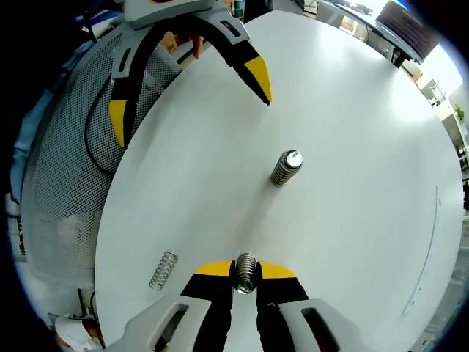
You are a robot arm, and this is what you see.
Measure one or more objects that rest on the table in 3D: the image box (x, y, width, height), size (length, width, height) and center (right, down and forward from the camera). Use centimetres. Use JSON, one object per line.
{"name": "silver coil spring", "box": [270, 150, 32, 37], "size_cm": [1.5, 1.4, 5.6], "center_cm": [3.9, -0.3, 12.3]}

